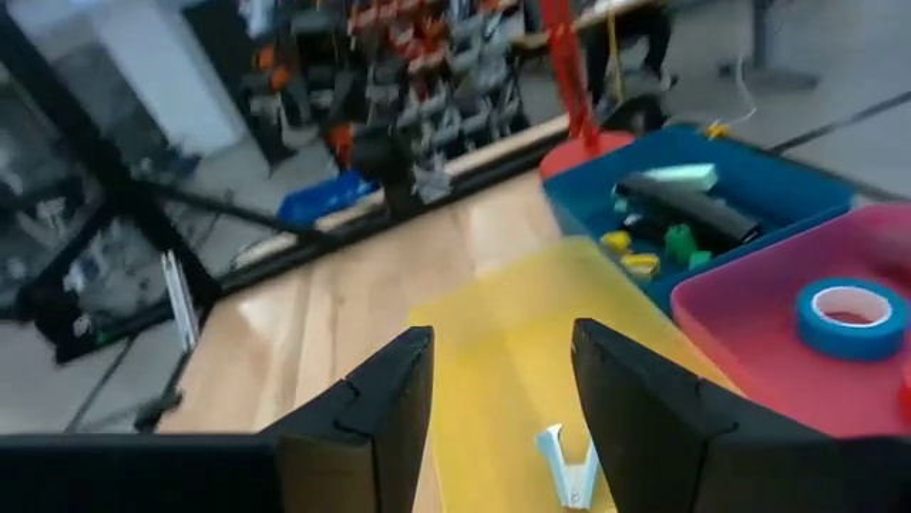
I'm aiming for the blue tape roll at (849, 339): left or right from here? Right.
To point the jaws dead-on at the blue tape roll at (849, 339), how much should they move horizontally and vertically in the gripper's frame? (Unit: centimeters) 25.9 centimeters to the right, then 10.7 centimeters down.
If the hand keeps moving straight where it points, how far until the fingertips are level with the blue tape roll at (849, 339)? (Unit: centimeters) 18.0 centimeters.
